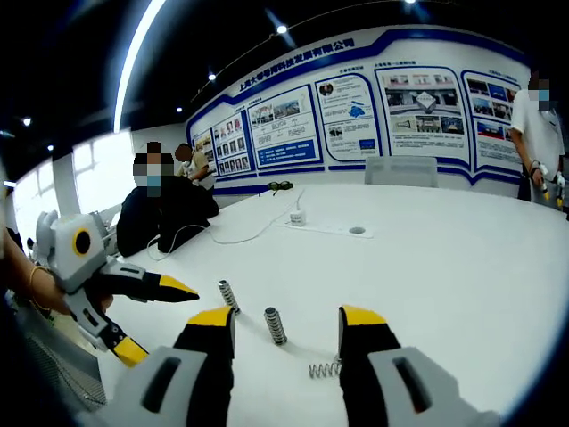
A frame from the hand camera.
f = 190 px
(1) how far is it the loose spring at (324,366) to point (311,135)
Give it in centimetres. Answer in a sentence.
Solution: The loose spring at (324,366) and point (311,135) are 242 centimeters apart.
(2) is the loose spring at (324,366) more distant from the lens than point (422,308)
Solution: No
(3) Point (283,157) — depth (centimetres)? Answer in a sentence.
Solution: In camera coordinates, point (283,157) has a depth of 265 centimeters.
